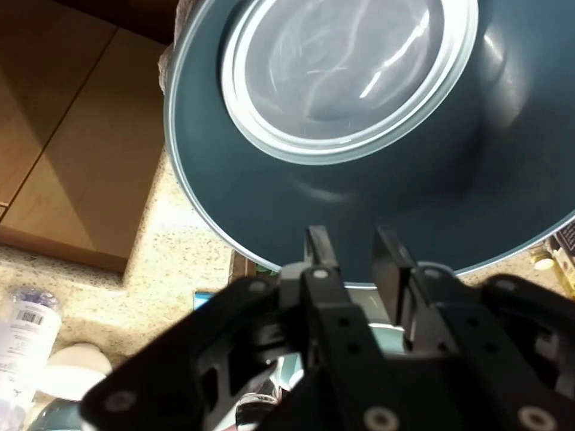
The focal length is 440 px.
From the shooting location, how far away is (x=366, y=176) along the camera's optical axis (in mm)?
414

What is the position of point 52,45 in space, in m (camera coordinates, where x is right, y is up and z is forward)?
(-0.497, 0.359, 0.915)

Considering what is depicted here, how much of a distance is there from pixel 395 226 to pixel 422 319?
28.6cm

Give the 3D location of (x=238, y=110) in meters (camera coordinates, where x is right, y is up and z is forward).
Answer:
(-0.038, 0.081, 0.336)

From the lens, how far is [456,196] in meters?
0.396

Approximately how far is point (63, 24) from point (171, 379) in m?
1.119

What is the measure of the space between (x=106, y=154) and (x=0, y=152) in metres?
0.160

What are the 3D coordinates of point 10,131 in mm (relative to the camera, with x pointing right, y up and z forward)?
(-464, 140, 723)

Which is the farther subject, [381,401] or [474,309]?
[474,309]

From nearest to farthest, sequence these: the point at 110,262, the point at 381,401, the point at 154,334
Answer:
1. the point at 381,401
2. the point at 110,262
3. the point at 154,334

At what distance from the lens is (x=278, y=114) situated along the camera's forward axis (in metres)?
0.372

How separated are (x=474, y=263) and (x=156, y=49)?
0.963 m

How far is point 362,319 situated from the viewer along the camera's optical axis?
0.101 meters

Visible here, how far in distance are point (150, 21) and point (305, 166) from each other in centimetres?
91.0

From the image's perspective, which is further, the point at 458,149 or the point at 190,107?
the point at 458,149

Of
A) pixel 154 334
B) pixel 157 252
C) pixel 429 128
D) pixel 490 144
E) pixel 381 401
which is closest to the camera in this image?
pixel 381 401

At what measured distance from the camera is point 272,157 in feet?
1.248

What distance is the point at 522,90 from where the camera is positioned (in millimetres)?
342

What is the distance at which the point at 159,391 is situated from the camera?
0.275 ft

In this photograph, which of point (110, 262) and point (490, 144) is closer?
point (490, 144)

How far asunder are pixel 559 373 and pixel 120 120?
0.868m

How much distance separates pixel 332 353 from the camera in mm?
88

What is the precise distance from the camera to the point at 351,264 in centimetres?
38.6
